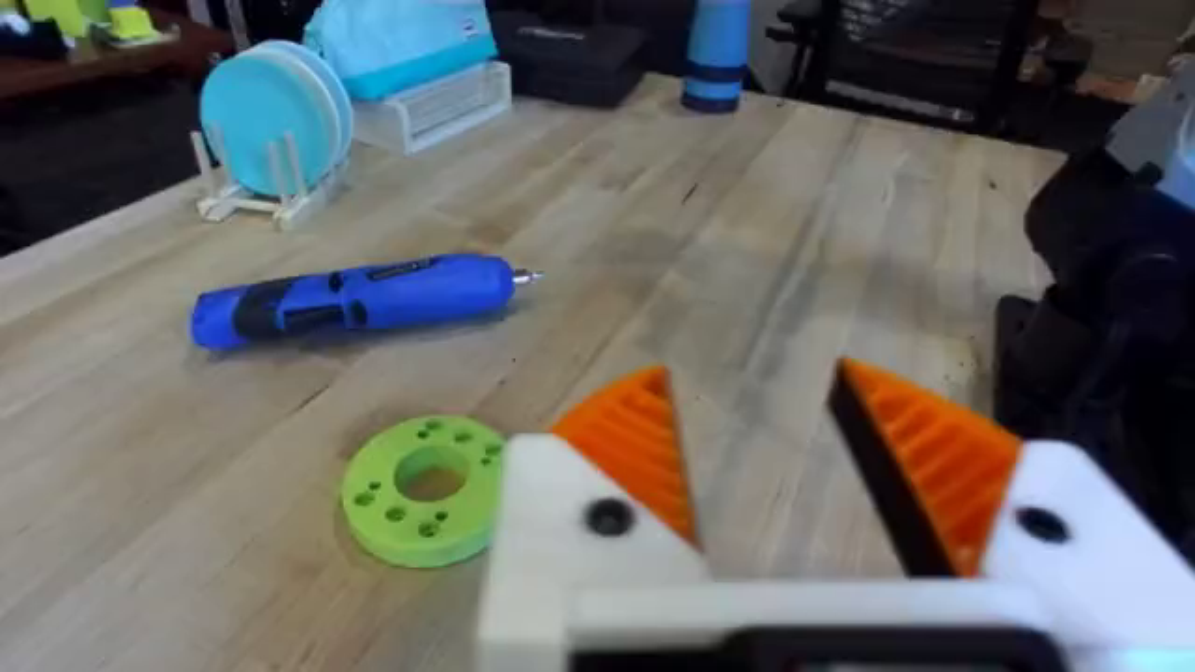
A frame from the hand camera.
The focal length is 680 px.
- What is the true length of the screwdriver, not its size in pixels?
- 22.5 cm
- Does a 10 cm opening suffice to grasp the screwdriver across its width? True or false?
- true
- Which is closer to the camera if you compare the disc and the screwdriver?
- the disc
